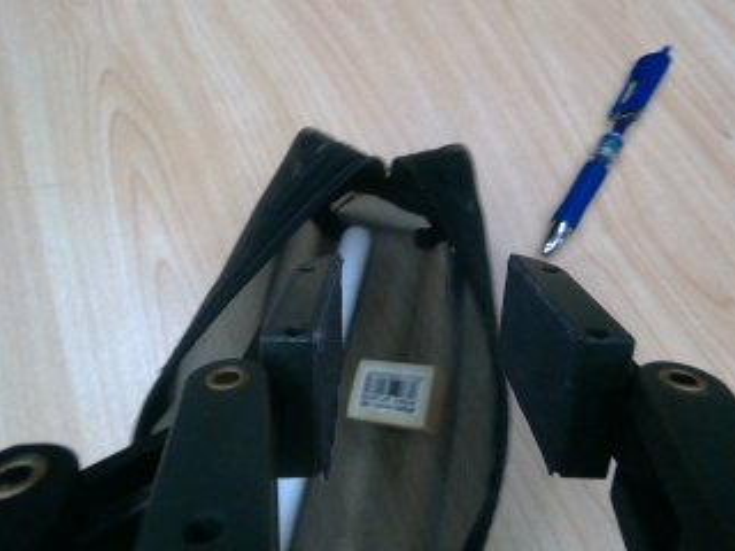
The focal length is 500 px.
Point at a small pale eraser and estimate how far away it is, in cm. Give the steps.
Location: (396, 389)
Edges: (353, 387), (439, 399)
Span in the image = √((439 − 353)² + (399 − 387)²) = 87 px
Physical span ≈ 3.3 cm
Depth = focal length × physical span ÷ span in the image = 500 × 3.3 ÷ 87 = 19.0 cm
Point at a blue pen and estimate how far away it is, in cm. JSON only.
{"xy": [646, 74], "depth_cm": 25.7}
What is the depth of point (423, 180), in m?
0.160
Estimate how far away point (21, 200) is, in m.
0.228
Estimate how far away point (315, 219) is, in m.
0.213
